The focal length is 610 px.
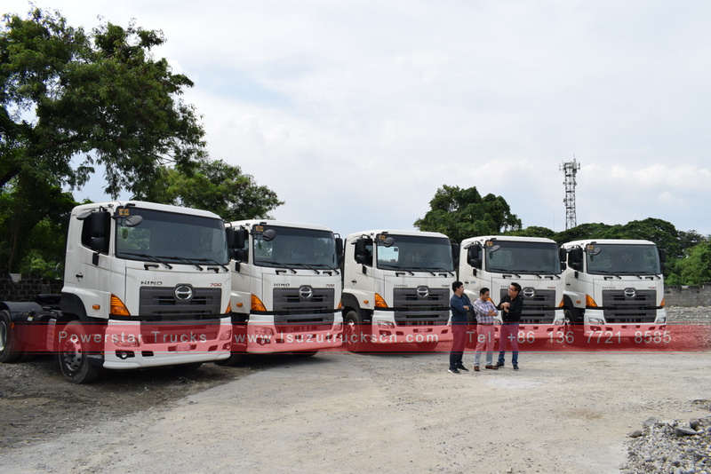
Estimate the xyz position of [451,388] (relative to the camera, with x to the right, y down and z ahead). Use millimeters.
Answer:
(1520, 2411, 9625)

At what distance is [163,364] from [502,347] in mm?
6449

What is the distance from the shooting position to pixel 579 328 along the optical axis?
15617 millimetres

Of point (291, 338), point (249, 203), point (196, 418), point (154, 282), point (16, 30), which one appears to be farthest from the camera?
point (249, 203)

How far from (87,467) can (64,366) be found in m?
4.70

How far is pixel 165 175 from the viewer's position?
81.9 feet

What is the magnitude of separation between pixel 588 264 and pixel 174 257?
10.5 metres

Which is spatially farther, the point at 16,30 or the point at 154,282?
the point at 16,30

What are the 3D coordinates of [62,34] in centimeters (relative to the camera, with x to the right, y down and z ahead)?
(-913, -633, 1886)

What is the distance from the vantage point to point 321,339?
1196 centimetres

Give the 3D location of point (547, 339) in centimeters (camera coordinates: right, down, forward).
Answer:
(475, 255, 1502)

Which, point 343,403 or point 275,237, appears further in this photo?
point 275,237

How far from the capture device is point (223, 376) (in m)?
10.9

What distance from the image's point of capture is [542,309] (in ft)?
47.3

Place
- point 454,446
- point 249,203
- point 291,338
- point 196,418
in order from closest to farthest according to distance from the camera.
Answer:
1. point 454,446
2. point 196,418
3. point 291,338
4. point 249,203

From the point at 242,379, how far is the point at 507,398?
4544 millimetres

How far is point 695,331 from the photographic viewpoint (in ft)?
68.1

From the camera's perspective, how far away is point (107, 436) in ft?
22.5

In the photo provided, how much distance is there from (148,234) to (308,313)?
367 cm

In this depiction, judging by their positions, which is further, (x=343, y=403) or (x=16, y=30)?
(x=16, y=30)

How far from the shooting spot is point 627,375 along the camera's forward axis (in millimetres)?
11102

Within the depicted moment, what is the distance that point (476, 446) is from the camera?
6320 millimetres

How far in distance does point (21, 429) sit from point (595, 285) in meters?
12.7
